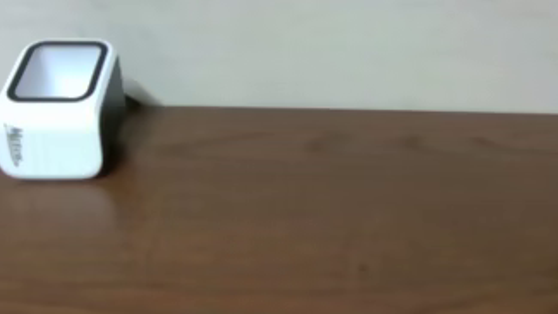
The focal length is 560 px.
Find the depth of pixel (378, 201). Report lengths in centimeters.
approx. 45.0 cm

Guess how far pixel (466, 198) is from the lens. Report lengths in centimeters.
approx. 45.2 cm

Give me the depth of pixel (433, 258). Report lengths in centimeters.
approx. 38.4 cm

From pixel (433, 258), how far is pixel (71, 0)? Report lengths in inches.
approx. 16.8 in

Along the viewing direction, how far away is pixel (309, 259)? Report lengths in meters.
approx. 0.386 m

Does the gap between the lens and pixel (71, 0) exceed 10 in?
yes

